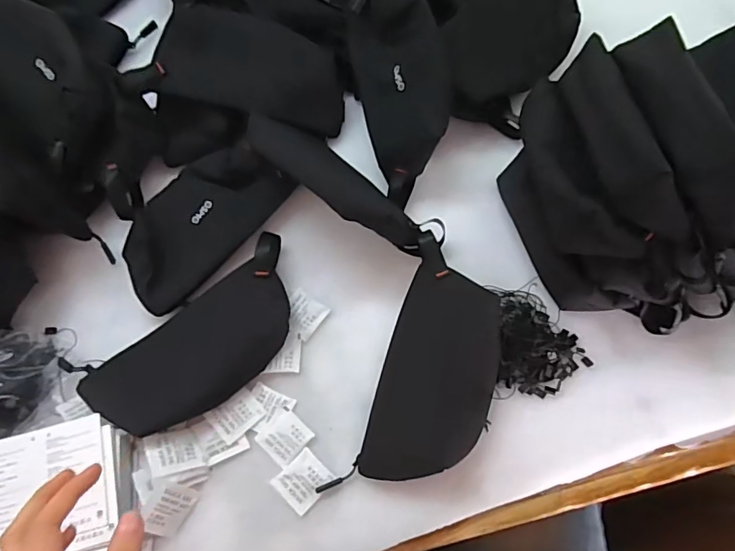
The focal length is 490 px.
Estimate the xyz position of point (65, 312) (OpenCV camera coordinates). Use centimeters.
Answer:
(-29.0, 3.9, 50.6)

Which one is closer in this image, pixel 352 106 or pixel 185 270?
pixel 185 270

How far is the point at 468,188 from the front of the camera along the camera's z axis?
51.4cm

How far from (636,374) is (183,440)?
0.413m

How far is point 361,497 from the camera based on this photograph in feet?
1.334

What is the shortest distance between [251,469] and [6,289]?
0.280 metres

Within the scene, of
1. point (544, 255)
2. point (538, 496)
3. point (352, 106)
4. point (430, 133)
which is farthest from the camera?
point (352, 106)

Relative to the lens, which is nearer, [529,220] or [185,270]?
[529,220]

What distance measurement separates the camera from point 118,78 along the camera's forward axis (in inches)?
20.72

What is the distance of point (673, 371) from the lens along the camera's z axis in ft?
1.386

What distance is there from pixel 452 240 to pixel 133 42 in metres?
0.454

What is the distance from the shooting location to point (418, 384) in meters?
0.423

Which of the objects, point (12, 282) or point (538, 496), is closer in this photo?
point (538, 496)

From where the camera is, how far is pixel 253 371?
45.0 cm

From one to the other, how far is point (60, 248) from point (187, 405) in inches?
8.39

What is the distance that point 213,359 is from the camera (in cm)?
42.6

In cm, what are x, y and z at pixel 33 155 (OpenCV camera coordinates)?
(-30.1, -10.6, 49.2)

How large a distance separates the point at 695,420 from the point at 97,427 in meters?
0.513

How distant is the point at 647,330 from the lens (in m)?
0.434

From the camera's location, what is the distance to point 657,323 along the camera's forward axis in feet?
1.412

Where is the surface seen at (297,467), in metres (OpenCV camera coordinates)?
(-0.060, 0.168, 0.421)

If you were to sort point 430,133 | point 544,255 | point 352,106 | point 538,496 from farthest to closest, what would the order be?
point 352,106
point 430,133
point 544,255
point 538,496

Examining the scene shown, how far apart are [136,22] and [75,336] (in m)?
0.393
